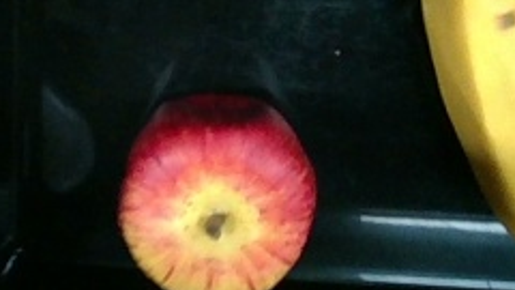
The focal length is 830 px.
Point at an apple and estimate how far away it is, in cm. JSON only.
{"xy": [219, 198], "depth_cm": 26.6}
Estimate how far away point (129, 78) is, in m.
0.326
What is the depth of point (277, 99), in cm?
32.6
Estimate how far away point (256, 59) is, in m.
0.322
